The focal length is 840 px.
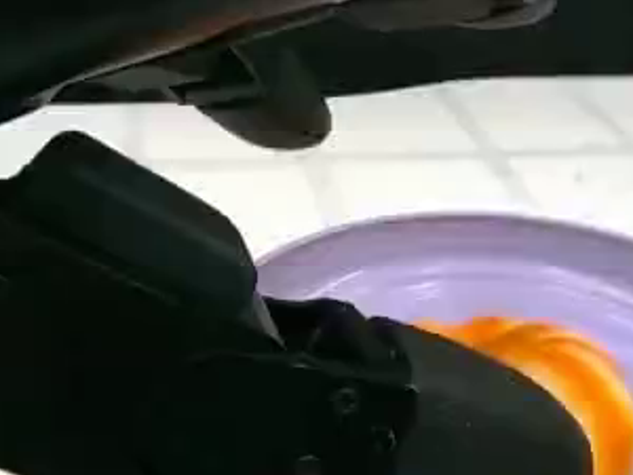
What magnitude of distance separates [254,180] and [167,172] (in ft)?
0.138

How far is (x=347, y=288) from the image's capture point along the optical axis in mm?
294

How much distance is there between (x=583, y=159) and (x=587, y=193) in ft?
0.142

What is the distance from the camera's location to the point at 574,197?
38.8cm

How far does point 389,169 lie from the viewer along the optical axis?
0.411 metres

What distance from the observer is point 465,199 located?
38.4 cm

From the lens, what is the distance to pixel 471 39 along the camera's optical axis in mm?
530

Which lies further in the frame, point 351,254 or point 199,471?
point 351,254

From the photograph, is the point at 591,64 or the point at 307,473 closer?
the point at 307,473

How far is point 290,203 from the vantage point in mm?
378

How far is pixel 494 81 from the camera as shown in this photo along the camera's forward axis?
1.762 feet

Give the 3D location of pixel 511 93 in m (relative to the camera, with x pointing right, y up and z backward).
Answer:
(0.124, 0.092, -0.517)

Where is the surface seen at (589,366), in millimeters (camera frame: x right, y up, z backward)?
(69, -33, -206)

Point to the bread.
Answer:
(570, 402)

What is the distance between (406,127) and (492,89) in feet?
0.315

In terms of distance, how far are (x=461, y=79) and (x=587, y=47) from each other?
92 mm

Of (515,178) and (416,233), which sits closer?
(416,233)

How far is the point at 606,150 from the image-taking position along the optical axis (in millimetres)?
439
